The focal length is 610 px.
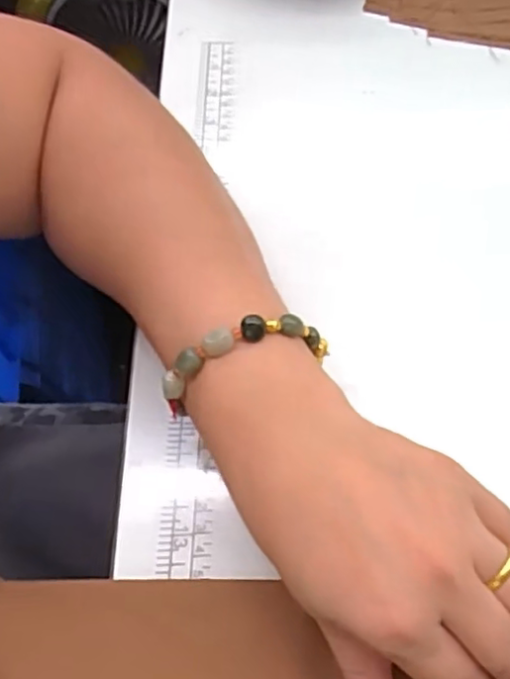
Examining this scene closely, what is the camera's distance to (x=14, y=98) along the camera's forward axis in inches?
11.76

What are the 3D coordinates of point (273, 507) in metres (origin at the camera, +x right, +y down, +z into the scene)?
(0.008, 0.063, 0.224)

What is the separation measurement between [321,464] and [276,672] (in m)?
0.093

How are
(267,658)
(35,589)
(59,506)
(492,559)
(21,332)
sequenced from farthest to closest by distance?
(21,332) → (59,506) → (35,589) → (267,658) → (492,559)

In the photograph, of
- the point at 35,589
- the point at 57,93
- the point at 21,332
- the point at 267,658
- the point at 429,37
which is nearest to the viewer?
the point at 267,658

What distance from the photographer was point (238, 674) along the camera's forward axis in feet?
0.793

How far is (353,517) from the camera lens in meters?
0.206

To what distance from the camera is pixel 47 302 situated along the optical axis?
2.805ft

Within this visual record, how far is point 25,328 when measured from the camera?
2.592 feet

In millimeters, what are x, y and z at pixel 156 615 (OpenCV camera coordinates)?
(-39, 116, 258)

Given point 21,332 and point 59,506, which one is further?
point 21,332

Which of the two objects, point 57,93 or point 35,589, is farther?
point 57,93

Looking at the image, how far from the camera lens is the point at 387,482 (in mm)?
216

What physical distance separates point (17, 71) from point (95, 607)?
23.5 cm

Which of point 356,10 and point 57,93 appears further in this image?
point 356,10

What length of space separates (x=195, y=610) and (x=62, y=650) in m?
0.055

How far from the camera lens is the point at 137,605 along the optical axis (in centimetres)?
26.1

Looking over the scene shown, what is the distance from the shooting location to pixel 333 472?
0.712 feet

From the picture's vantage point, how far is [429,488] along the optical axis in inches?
8.59

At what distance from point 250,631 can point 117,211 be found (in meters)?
0.187

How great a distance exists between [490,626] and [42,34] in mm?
322

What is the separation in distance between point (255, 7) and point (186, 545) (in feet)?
1.206

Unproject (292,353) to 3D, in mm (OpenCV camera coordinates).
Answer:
(17, 7, 253)
